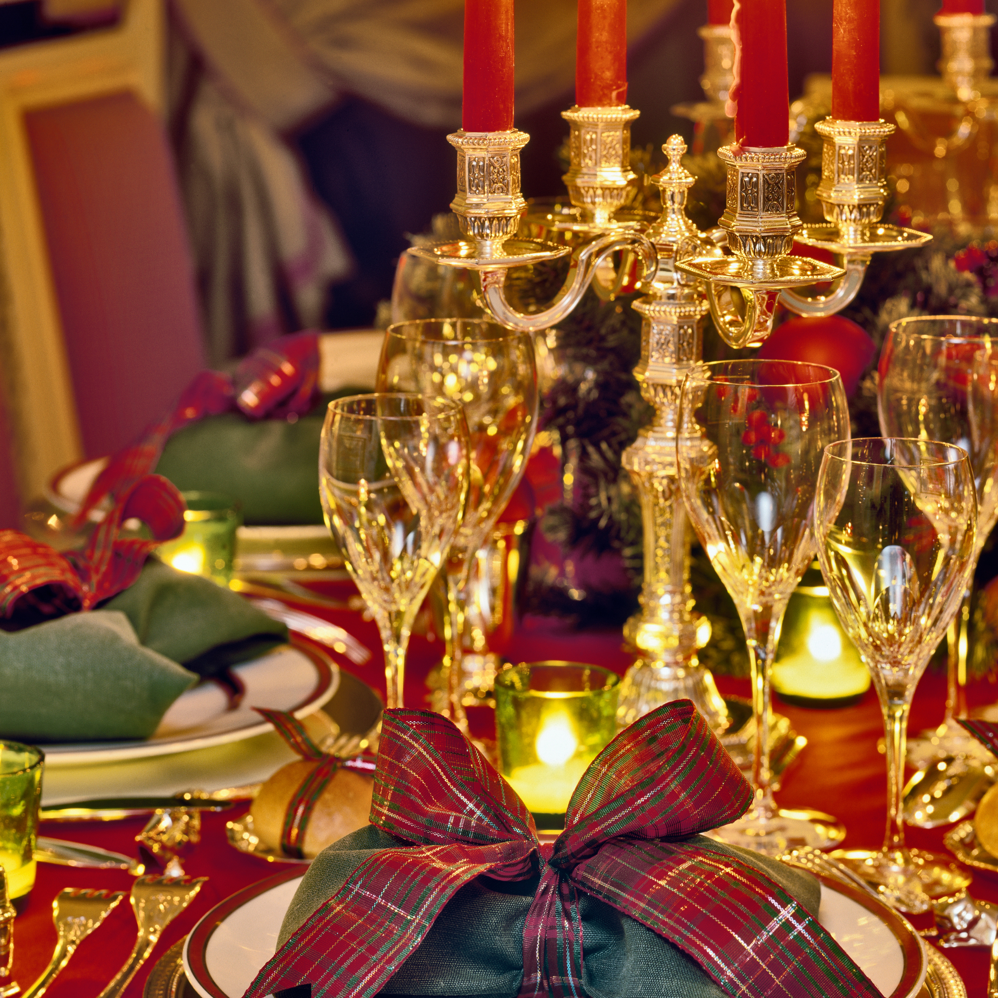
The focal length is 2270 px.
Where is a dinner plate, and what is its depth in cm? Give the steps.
Position in the image: (216, 712)
Edges: (49, 767), (337, 667)
Span in pixels = √((337 − 49)² + (767 − 667)²) = 305 px
Real span ≈ 14.3 cm
Distance = focal length × real span ÷ span in pixels = 2270 × 14.3 ÷ 305 = 106.4 cm
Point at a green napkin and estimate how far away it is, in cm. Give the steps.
Position in the image: (251, 464)
Edges: (161, 455), (316, 469)
Span in pixels = √((316 − 161)² + (469 − 455)²) = 156 px
Real span ≈ 9.1 cm
Distance = focal length × real span ÷ span in pixels = 2270 × 9.1 ÷ 156 = 132.4 cm
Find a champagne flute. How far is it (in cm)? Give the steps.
Position in the image: (759, 520)
Edges: (756, 360), (759, 849)
Span in pixels = √((759 − 756)² + (849 − 360)²) = 489 px
Real span ≈ 20.2 cm
Distance = focal length × real span ÷ span in pixels = 2270 × 20.2 ÷ 489 = 93.8 cm
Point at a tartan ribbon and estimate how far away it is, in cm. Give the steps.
Position in the image: (216, 396)
Edges: (73, 522), (316, 348)
Span in pixels = √((316 − 73)² + (522 − 348)²) = 299 px
Real span ≈ 17.9 cm
Distance = focal length × real span ÷ span in pixels = 2270 × 17.9 ÷ 299 = 135.9 cm
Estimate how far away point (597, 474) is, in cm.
121.0
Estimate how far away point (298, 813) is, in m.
0.941
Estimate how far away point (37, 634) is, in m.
1.025
